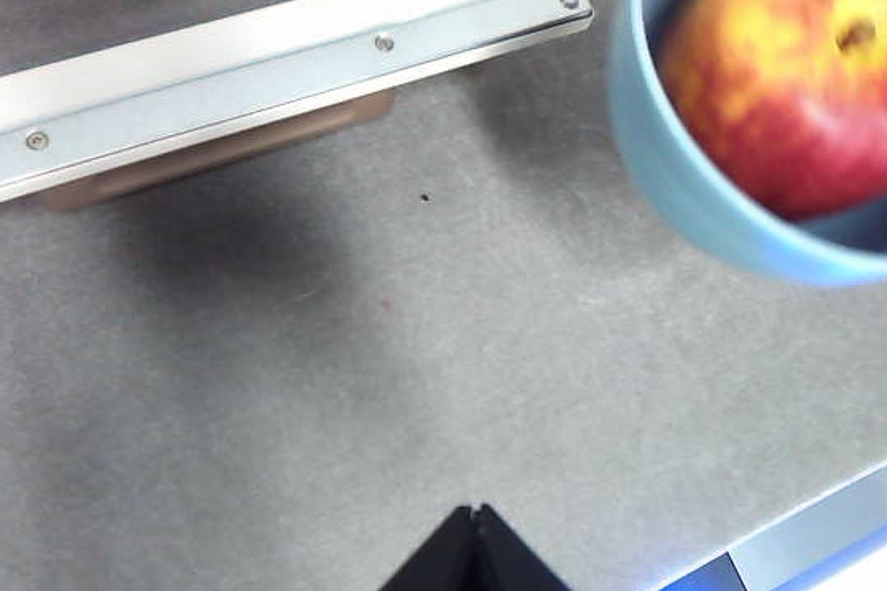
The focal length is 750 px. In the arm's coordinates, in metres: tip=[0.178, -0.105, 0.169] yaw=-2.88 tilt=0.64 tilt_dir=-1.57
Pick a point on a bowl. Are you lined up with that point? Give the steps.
Bowl: at (724, 221)
Going straight down, the gripper lands at: (394, 569)
Gap right in the picture ≈ 0.090 m
Gap up in the picture ≈ 0.102 m
Picture right, in the arm's axes = (cos(yaw), sin(yaw)) = (cos(-2.88), sin(-2.88)) = (-0.966, -0.259)
Picture up, in the arm's axes = (-sin(yaw), cos(yaw)) = (0.259, -0.966)
Move = gap right · picture right + gap up · picture up = 0.090 · (-0.966, -0.259) + 0.102 · (0.259, -0.966) = (-0.061, -0.122) m
Goal = tip + move = (0.178, -0.105) + (-0.061, -0.122) = (0.117, -0.227) m
Length of the move = √((-0.061)² + (-0.122)²) = 0.136 m
Lined up (within 0.02 m)? 0.136 ≥ 0.02, so no
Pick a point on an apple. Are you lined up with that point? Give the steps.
Apple: at (815, 89)
Going straight down, the gripper lands at: (394, 569)
Gap right in the picture ≈ 0.112 m
Gap up in the picture ≈ 0.138 m
Picture right, in the arm's axes = (cos(yaw), sin(yaw)) = (cos(-2.88), sin(-2.88)) = (-0.966, -0.259)
Picture up, in the arm's axes = (-sin(yaw), cos(yaw)) = (0.259, -0.966)
Move = gap right · picture right + gap up · picture up = 0.112 · (-0.966, -0.259) + 0.138 · (0.259, -0.966) = (-0.072, -0.162) m
Goal = tip + move = (0.178, -0.105) + (-0.072, -0.162) = (0.106, -0.267) m
Length of the move = √((-0.072)² + (-0.162)²) = 0.177 m
Lined up (within 0.02 m)? 0.177 ≥ 0.02, so no
